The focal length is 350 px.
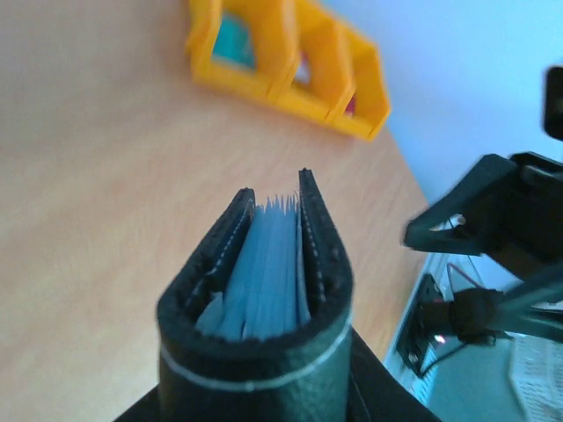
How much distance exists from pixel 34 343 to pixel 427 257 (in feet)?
2.23

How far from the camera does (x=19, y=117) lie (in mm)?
292

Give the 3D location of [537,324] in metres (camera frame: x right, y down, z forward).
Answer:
(0.122, 0.055, 0.161)

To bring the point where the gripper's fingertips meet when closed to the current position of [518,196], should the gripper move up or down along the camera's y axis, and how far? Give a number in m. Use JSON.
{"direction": "up", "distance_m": 0.041}

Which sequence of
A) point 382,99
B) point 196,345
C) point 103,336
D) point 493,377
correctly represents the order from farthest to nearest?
1. point 493,377
2. point 382,99
3. point 103,336
4. point 196,345

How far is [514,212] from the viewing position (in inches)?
8.28

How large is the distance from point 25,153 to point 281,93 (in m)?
0.30

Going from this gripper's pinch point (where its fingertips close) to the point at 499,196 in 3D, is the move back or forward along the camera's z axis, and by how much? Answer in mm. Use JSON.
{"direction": "forward", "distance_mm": 112}

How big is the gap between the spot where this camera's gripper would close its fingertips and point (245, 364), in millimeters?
53

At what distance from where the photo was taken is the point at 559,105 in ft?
0.65

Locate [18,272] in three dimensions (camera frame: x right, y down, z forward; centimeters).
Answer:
(-20.3, 4.9, 26.5)

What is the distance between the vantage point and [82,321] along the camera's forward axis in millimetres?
285

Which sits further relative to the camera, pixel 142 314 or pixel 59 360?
pixel 142 314

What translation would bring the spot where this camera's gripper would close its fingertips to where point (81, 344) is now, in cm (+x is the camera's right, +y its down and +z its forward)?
(-16.3, 7.8, 18.6)

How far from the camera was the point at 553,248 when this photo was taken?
0.19 metres

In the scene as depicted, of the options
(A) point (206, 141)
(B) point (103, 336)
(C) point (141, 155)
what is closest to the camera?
(B) point (103, 336)

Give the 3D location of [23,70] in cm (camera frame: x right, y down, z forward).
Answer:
(-22.6, -12.2, 30.2)

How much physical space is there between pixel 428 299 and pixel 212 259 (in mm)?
683

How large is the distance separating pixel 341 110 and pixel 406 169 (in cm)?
29.7

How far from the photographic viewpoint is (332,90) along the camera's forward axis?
54.0 cm

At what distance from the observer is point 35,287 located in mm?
270

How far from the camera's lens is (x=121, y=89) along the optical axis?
1.182 feet

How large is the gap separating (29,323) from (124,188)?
0.14m

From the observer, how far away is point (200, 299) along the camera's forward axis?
0.06 meters

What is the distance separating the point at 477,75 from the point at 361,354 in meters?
0.74

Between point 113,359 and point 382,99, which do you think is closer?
point 113,359
